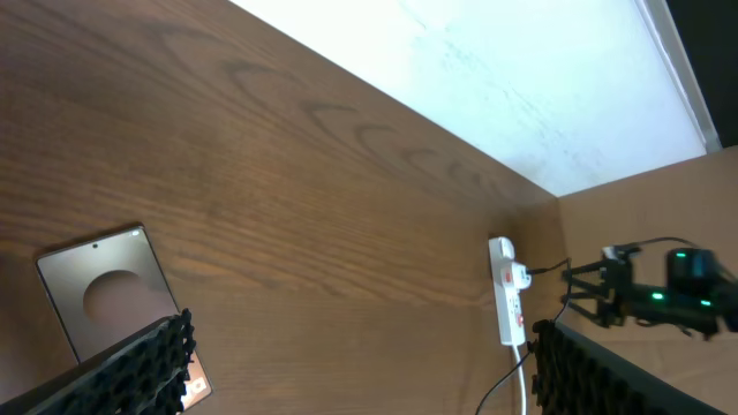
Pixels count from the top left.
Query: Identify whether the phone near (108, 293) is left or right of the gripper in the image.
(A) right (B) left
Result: B
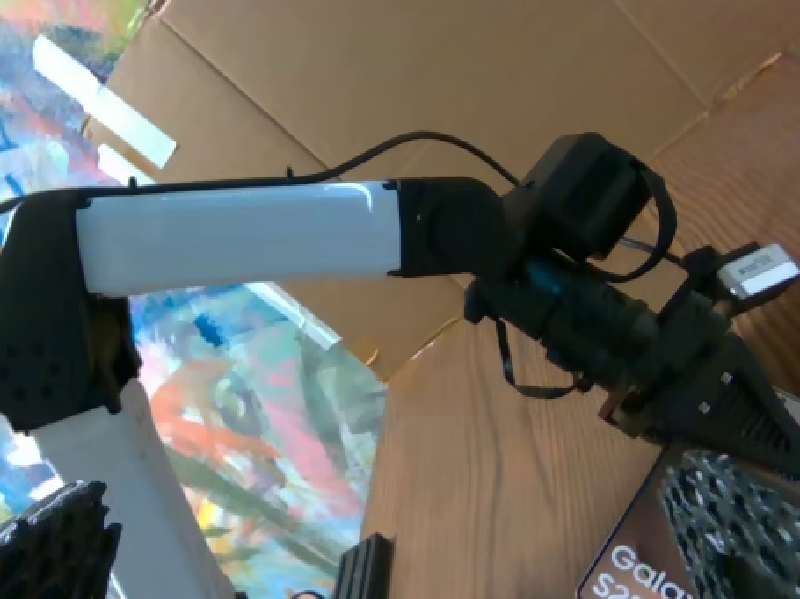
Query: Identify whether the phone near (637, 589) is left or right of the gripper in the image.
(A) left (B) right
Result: B
